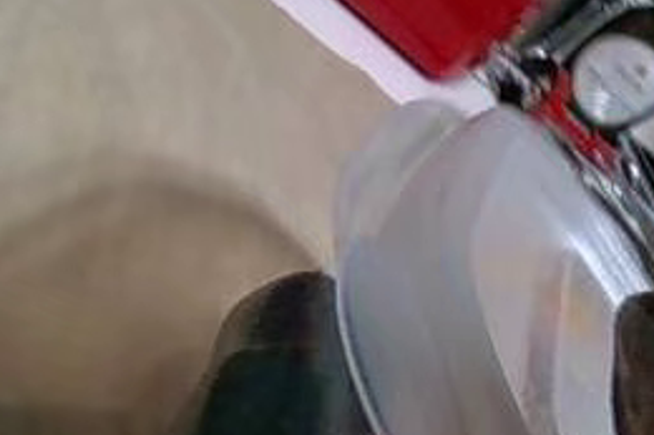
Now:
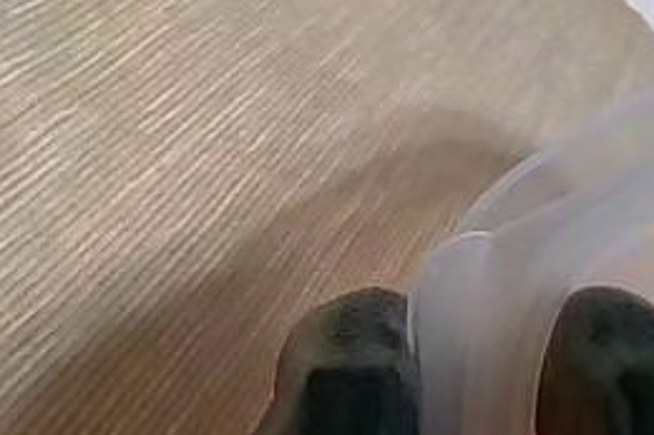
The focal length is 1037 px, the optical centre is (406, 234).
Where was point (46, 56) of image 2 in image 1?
out of view
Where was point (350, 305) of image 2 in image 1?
on the gripper
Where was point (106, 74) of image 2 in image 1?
out of view
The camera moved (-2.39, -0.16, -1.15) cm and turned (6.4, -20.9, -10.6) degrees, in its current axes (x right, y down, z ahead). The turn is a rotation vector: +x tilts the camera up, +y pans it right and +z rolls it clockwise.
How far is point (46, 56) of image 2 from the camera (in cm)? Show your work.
In image 1: out of view, so can't triangulate
Estimated depth ≈ 16.5 cm
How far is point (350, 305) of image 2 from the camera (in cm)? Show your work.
In image 1: it moves with the camera, so can't triangulate
Estimated depth ≈ 9.5 cm
